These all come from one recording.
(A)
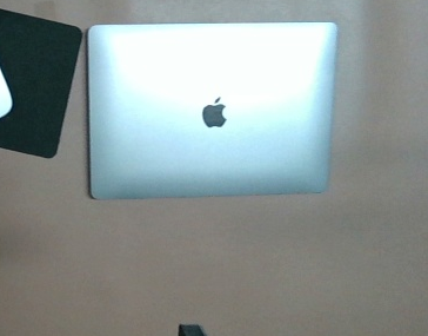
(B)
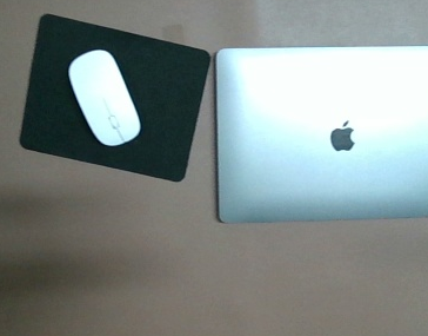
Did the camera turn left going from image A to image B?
Yes

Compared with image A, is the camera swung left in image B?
Yes

